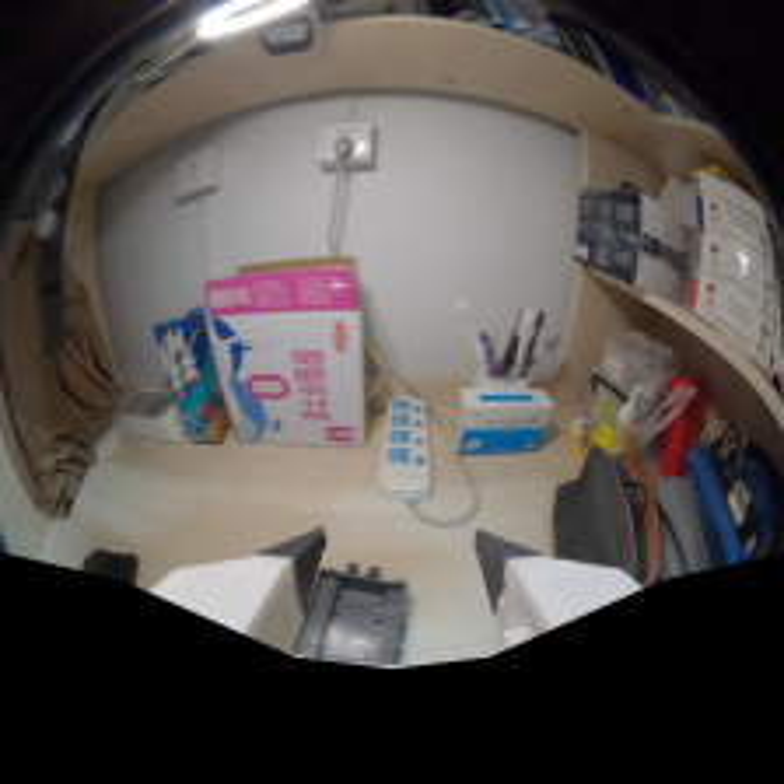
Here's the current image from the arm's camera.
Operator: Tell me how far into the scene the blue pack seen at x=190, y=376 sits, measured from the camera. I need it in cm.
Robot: The depth is 39.9 centimeters.
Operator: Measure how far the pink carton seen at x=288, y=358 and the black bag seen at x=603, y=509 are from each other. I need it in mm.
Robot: That's roughly 430 millimeters.
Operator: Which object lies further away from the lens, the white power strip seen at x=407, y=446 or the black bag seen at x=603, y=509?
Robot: I'd go with the white power strip.
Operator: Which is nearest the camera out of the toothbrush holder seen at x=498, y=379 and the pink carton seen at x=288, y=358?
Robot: It looks like the pink carton is nearer.
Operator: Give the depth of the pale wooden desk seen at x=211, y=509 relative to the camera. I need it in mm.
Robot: Around 359 millimeters.
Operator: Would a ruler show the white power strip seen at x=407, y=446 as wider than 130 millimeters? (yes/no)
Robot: No
